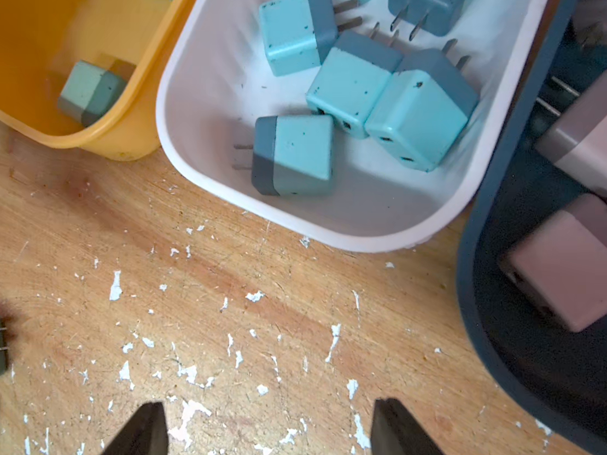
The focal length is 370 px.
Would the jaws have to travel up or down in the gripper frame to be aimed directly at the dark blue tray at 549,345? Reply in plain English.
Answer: Move down.
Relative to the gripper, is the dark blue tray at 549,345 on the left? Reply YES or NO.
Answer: NO.
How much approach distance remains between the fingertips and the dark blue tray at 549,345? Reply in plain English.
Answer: Approx. 7.1 cm.
